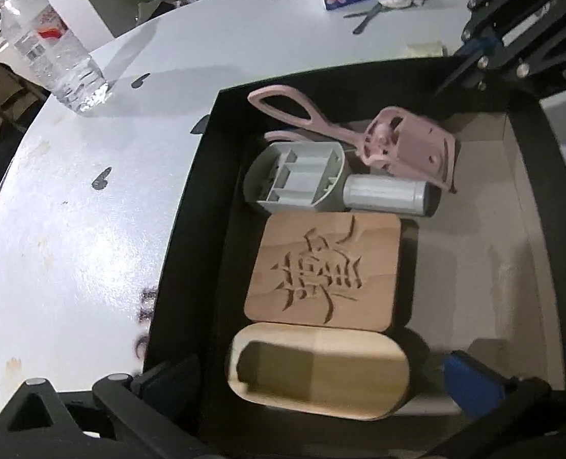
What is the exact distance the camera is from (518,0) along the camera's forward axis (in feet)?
0.476

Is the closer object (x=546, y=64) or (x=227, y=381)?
(x=546, y=64)

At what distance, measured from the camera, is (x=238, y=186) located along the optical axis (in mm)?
224

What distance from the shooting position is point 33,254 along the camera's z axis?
321mm

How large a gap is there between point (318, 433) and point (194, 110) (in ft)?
0.937

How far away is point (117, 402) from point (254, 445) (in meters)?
0.110

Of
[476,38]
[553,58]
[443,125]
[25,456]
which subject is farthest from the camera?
[443,125]

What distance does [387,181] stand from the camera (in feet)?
0.641

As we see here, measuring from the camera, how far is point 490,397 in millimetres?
92

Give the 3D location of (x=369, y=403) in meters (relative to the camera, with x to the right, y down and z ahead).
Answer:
(0.034, 0.071, 0.140)

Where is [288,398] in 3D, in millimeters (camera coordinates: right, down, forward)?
(1, 72, 152)

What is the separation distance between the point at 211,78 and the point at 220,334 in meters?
0.270

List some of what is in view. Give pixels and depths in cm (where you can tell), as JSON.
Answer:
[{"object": "water bottle", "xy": [48, 48]}, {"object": "wooden oval tray", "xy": [318, 376], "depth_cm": 15.3}, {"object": "grey divided tray", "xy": [298, 180], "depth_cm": 21.8}, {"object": "white cylinder", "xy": [387, 195], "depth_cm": 19.4}, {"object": "carved wooden square", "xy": [323, 272], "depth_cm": 18.4}, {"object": "pink eyelash curler", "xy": [394, 140], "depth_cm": 20.0}]

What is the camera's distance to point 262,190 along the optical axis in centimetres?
22.3

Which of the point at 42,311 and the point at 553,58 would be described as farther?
the point at 42,311

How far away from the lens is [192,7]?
499mm

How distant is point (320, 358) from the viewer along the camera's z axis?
15.7 centimetres

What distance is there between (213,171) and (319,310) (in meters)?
0.092
